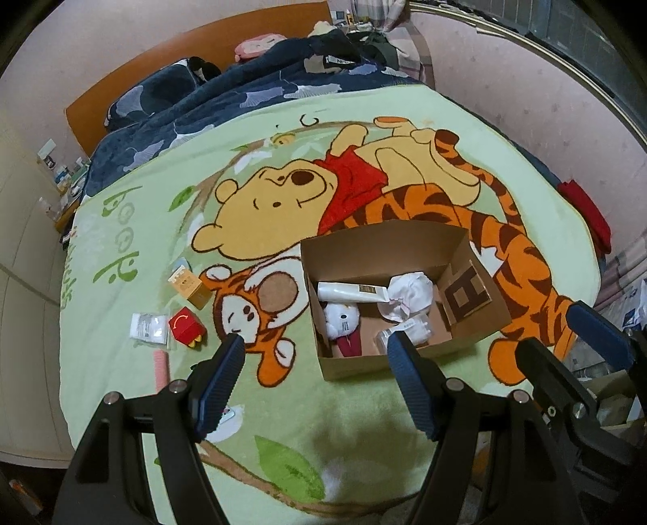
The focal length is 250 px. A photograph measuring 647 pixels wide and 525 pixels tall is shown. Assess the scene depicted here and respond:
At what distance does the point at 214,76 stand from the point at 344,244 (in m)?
1.279

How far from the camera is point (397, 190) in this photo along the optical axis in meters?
0.525

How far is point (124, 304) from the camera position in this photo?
45.2 centimetres

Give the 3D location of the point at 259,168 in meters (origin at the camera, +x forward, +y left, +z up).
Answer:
(0.594, 0.151, 0.262)

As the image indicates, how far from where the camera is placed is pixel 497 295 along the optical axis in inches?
9.69

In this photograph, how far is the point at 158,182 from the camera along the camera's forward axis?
647 mm

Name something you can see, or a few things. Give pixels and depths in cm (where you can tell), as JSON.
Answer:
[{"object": "white tube", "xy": [352, 292], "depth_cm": 36.2}, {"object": "white plush toy", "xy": [342, 319], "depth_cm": 36.2}, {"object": "white sachet", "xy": [149, 329], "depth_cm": 39.5}, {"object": "red cloth", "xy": [586, 210]}, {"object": "crumpled white cloth", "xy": [411, 291], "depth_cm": 35.9}, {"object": "pink stick", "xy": [161, 370], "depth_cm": 36.9}]

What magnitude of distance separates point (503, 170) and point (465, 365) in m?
0.597

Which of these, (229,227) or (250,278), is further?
(229,227)

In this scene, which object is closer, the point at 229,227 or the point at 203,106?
the point at 229,227

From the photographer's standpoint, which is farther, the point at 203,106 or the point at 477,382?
the point at 203,106

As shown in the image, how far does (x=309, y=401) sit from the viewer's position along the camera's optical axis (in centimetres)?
34.7

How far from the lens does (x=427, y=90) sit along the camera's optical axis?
32.04 inches

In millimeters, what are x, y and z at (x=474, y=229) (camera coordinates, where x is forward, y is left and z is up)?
(469, -351, 89)

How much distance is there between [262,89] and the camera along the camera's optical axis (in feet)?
2.952

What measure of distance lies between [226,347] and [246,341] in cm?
33.0

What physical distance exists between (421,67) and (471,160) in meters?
1.050

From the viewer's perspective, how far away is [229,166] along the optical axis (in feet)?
2.028
